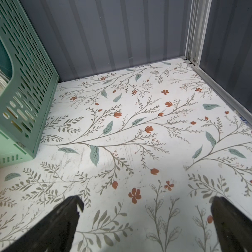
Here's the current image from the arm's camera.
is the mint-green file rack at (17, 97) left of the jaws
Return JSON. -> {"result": true}
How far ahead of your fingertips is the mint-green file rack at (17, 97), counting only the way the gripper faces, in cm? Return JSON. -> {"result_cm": 15.2}
